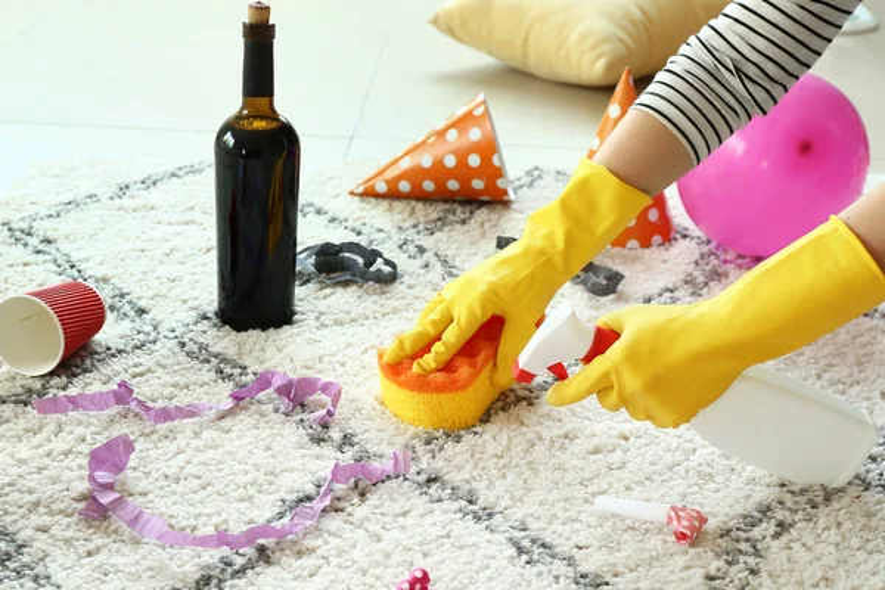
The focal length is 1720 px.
Measured in 3D, the distance from the orange sponge @ (446, 384) to the pink balloon @ (781, 171) is 0.45 m.
Along the camera's viewing axis, the pink balloon is 1.66 m out.
In the real scene, the orange polka dot party hat @ (657, 210) and the surface at (586, 59) are separated by 0.50 m, point to point.
Along the camera's viewing axis, the orange polka dot party hat @ (657, 210) is 1.79 m out.
